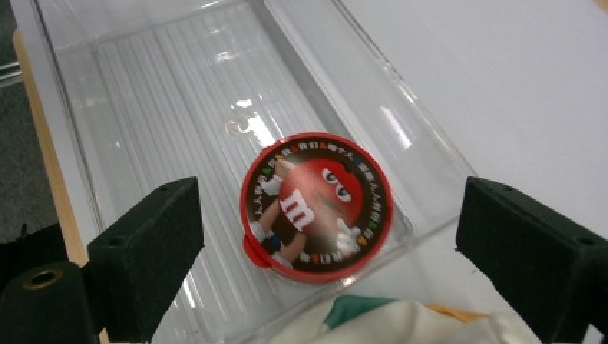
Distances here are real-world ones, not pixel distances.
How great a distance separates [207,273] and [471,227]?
0.491ft

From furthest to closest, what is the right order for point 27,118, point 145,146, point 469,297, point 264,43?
point 27,118, point 264,43, point 145,146, point 469,297

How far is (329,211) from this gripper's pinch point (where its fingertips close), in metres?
0.015

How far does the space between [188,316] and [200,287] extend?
0.016m

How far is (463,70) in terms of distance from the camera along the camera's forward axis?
0.869ft

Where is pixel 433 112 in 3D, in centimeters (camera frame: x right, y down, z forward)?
(10.3, -4.7, 24.6)

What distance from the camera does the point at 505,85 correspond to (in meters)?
0.262

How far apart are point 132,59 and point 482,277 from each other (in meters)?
0.299

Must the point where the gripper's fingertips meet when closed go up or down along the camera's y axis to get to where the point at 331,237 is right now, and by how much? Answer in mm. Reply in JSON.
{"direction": "down", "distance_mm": 19}

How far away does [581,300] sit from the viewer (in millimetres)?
62

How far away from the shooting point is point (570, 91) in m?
0.263

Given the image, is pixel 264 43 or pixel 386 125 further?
pixel 264 43

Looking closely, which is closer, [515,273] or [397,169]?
[515,273]

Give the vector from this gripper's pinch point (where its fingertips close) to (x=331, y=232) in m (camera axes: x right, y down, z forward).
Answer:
(0.002, 0.017, 0.009)

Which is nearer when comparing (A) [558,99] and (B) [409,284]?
(B) [409,284]

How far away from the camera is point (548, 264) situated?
0.066 m

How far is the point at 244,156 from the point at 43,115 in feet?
0.510

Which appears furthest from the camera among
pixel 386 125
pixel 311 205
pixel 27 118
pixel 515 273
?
pixel 27 118

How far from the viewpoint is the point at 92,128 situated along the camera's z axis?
0.220 metres

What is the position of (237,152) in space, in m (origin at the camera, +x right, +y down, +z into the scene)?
(-0.046, -0.013, 0.219)

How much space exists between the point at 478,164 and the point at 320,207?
0.533ft

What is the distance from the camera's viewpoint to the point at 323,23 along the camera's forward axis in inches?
10.91

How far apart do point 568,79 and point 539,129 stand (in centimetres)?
6.8

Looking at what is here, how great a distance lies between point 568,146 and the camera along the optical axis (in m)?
0.240

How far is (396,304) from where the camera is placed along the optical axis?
0.545 ft

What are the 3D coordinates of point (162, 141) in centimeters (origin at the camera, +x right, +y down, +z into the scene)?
(-9.9, -2.2, 21.9)

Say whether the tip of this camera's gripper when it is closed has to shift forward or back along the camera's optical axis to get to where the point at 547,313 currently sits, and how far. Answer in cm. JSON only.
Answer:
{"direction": "back", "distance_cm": 4.6}
